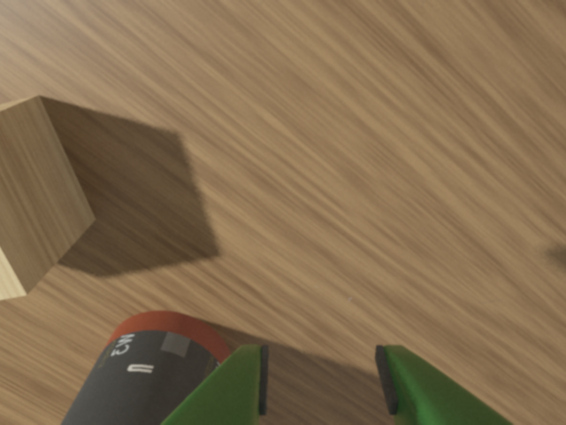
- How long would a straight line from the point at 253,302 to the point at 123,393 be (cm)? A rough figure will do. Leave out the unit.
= 7
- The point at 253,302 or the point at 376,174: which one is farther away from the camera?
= point at 253,302
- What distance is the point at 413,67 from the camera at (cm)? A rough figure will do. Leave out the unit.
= 18
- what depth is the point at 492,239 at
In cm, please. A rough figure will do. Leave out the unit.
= 21
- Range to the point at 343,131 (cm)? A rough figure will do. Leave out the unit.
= 19
